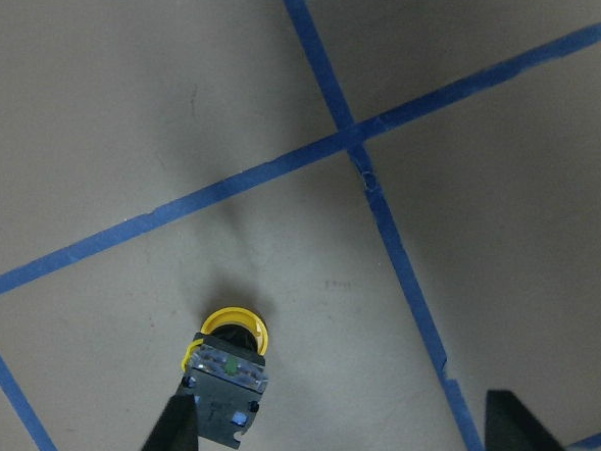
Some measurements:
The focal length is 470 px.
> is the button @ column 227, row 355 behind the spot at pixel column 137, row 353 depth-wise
no
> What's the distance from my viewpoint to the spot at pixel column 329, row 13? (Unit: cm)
24.6 cm
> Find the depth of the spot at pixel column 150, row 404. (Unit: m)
0.282 m
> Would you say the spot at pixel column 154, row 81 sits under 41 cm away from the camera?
yes
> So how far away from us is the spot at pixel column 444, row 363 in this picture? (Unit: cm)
28.4 cm
